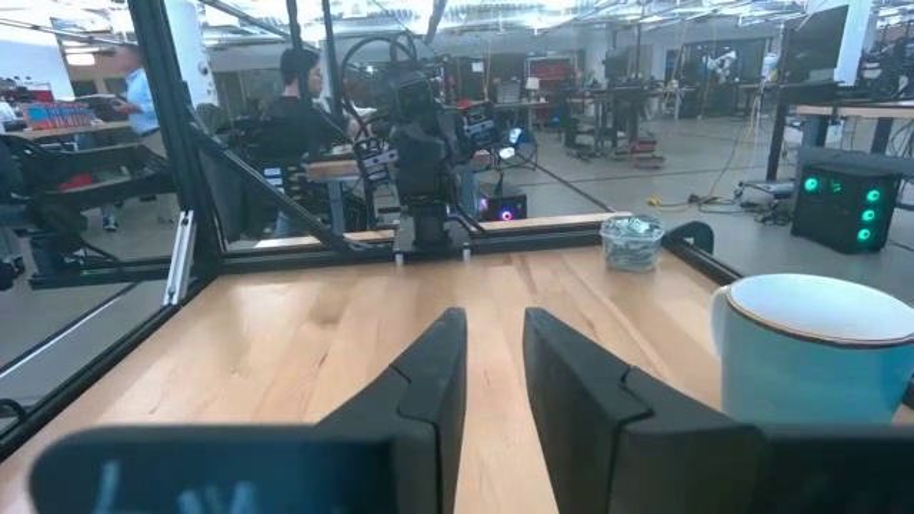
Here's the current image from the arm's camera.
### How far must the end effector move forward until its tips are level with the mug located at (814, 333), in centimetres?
Approximately 12.2 centimetres.

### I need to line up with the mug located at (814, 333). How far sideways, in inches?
7.2 inches right.

